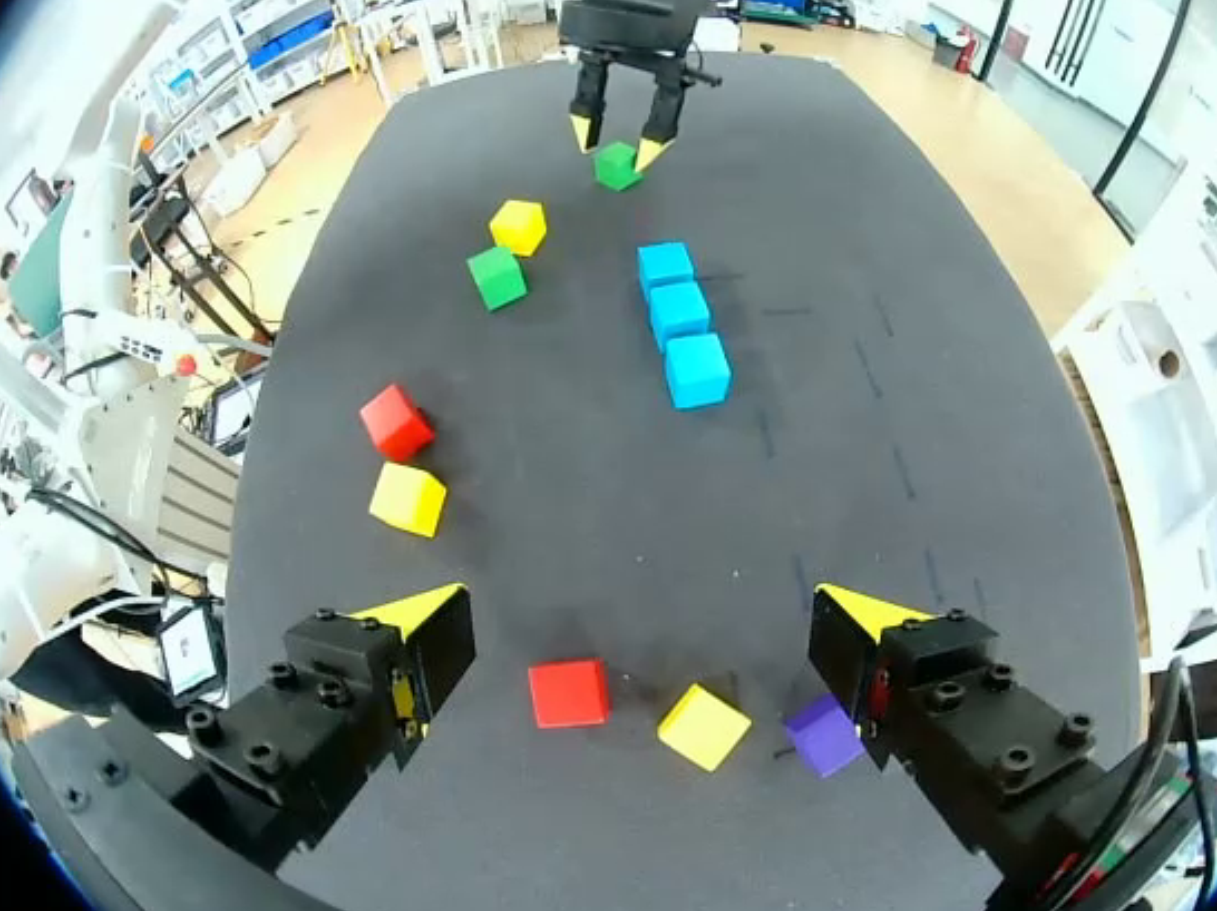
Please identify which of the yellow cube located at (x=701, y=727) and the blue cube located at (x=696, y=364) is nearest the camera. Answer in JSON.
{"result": "yellow cube"}
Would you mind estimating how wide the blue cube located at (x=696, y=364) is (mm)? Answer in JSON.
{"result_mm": 34}
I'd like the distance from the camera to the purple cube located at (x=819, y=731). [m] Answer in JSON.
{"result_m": 0.172}
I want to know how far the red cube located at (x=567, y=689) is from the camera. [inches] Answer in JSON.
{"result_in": 7.2}
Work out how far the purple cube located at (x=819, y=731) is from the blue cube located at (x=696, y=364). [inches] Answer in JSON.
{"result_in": 7.8}
